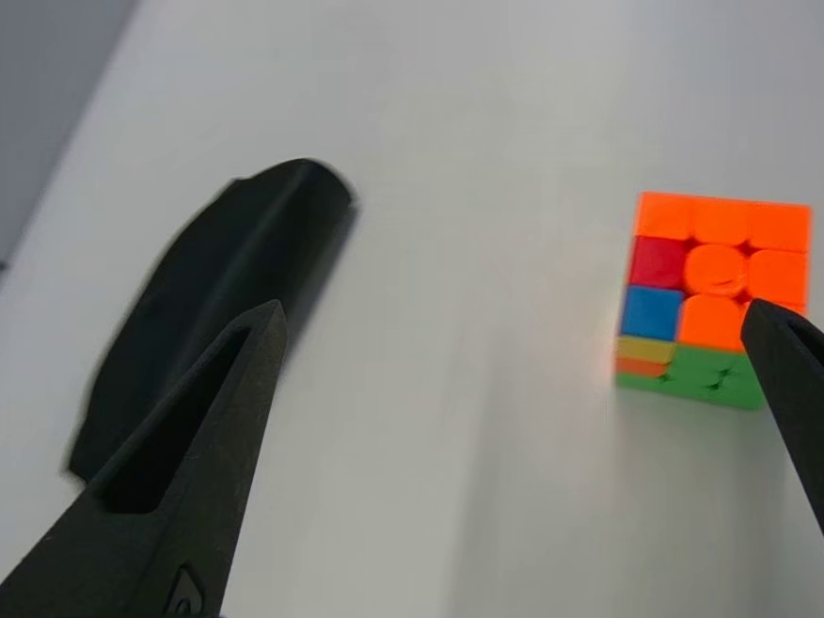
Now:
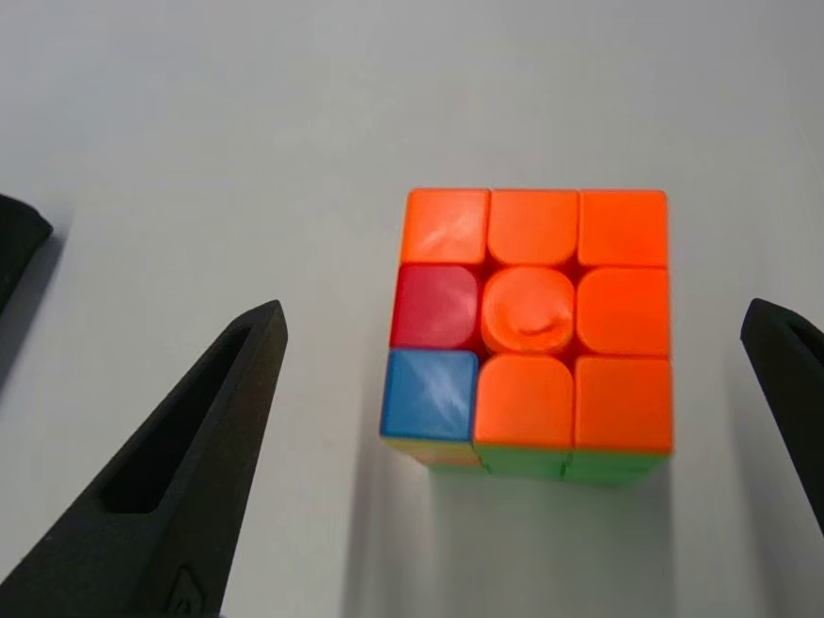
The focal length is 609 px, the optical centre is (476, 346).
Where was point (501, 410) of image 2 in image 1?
[695, 326]
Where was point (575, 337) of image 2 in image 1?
[745, 288]
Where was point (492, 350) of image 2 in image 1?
[692, 291]
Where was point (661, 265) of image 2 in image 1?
[803, 251]
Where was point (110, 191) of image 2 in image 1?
[393, 178]
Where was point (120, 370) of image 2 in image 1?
[399, 298]
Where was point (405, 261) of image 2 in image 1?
[638, 234]
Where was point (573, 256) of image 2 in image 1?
[746, 241]
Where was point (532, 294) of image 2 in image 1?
[719, 261]
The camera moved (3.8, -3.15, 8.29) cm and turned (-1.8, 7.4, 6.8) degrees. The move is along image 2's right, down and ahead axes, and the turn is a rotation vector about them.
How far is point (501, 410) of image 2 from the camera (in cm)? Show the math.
Match in image 1: (695, 326)
Lens distortion: small
Without the rotation = (695, 326) rotated by (1.8, -7.4, -6.8) degrees = (605, 288)
Shift in y = 288 - 410 = -122 px
Pixels from centre = 288 - 346 = -58 px
Depth = (focal length * move down - pixels from centre * move ahead) / shift = (609 * (-3.15) - (-58) * 8.29) / (-122) = (-1918.35 - (-480.82)) / (-122) = -1437.53 / (-122) = 11.8 cm
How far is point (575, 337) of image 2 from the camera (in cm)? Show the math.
Match in image 1: (745, 288)
Lens distortion: small
Without the rotation = (745, 288) rotated by (1.8, -7.4, -6.8) degrees = (647, 246)
Shift in y = 246 - 337 = -91 px
Pixels from centre = 246 - 346 = -100 px
Depth = (focal length * move down - pixels from centre * move ahead) / shift = (609 * (-3.15) - (-100) * 8.29) / (-91) = (-1918.35 - (-829)) / (-91) = -1089.35 / (-91) = 12.0 cm
